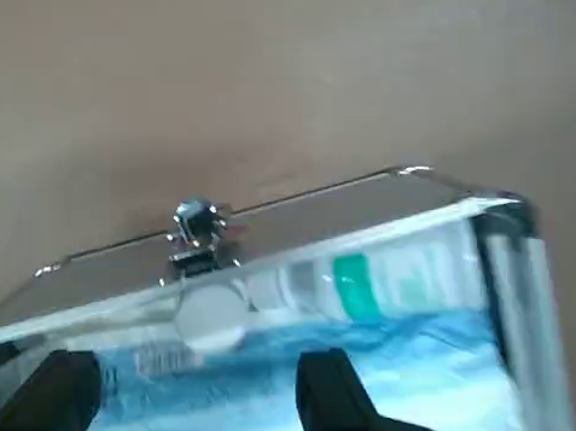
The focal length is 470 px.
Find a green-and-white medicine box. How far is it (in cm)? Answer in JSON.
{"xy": [353, 283], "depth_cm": 19.1}
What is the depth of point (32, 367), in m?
0.227
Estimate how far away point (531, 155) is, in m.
0.277
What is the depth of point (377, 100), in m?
0.277
